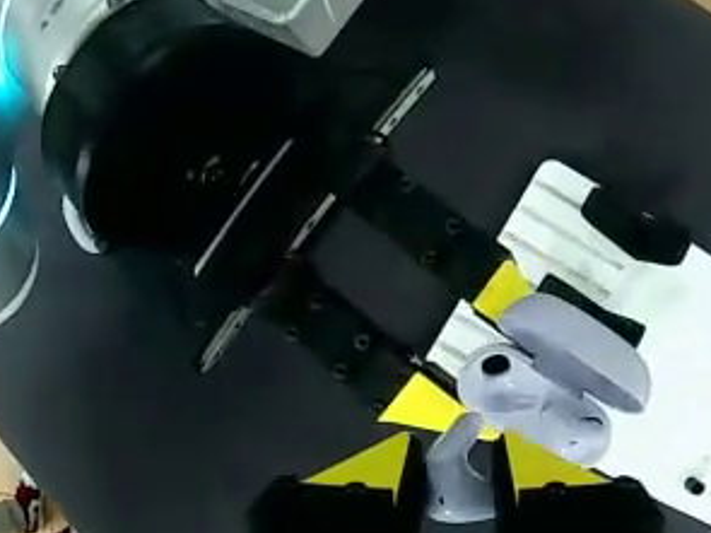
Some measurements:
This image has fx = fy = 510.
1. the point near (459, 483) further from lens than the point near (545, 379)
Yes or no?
No
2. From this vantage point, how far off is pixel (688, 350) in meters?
Depth: 0.269 m.
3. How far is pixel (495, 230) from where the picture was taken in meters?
About 0.315 m.
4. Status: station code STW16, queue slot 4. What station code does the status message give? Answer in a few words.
STW16
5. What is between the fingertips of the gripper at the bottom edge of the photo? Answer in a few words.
A pale earbud
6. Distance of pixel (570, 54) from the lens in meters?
It's 0.315 m away.
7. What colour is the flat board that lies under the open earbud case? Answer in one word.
White
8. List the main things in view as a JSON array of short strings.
["earbud", "open earbud case", "white board", "black robot arm", "black gripper with yellow fingertips", "dark table"]
